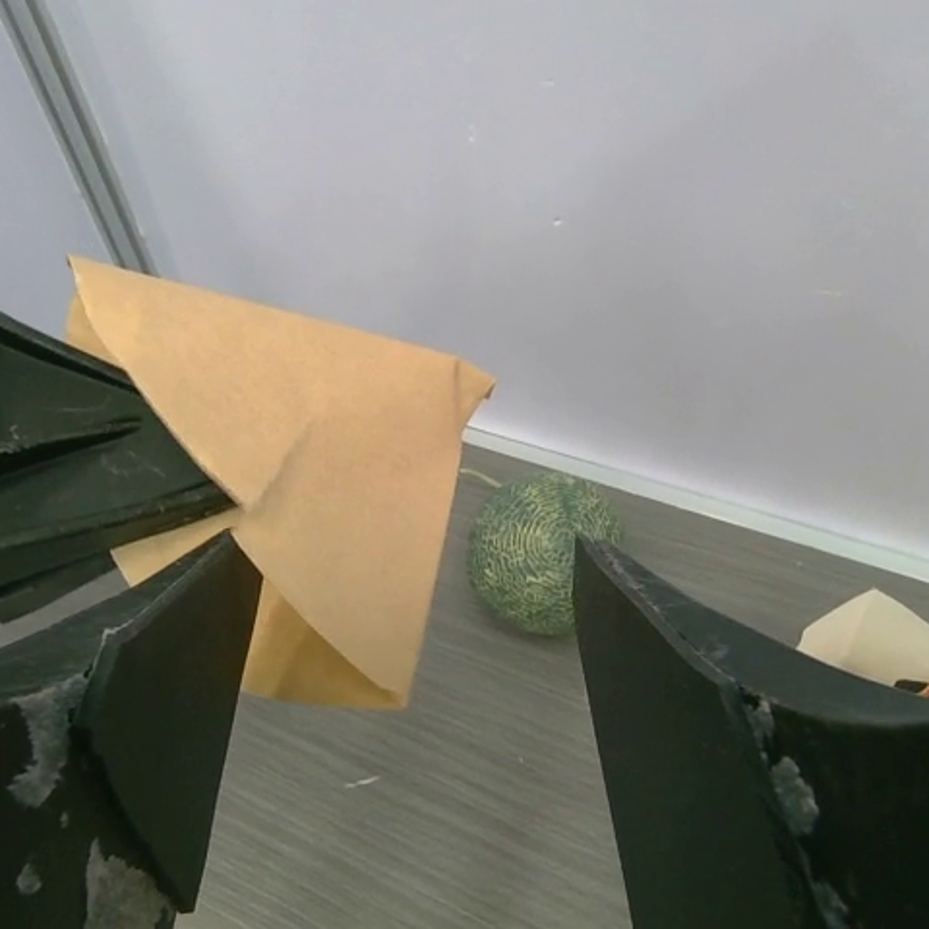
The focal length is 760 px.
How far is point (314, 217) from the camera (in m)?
0.682
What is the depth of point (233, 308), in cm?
16.2
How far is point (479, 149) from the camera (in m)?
0.557
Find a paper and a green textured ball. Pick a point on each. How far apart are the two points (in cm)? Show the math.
Paper: at (873, 637), depth ≈ 44.4 cm
Green textured ball: at (521, 556), depth ≈ 52.2 cm
Difference across the image ≈ 20.3 cm
Depth difference = 52.2 - 44.4 = 7.8 cm
Distance = √(difference across the image² + depth difference²) = √(20.3² + 7.8²) = 21.7 cm
